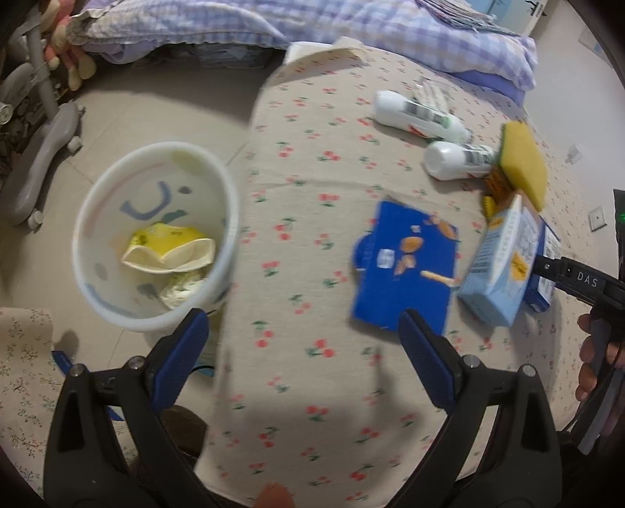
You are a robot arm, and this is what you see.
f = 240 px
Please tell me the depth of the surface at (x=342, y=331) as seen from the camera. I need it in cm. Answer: Approx. 15.3 centimeters
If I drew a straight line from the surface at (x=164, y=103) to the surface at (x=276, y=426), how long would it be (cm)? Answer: Approx. 93.1 centimeters
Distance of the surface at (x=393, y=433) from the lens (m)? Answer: Approx. 0.125 meters
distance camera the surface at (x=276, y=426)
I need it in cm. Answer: Approx. 13.1 centimeters
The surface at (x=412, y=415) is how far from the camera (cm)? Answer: Approx. 13.1 centimeters
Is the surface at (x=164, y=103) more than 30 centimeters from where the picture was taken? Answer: Yes
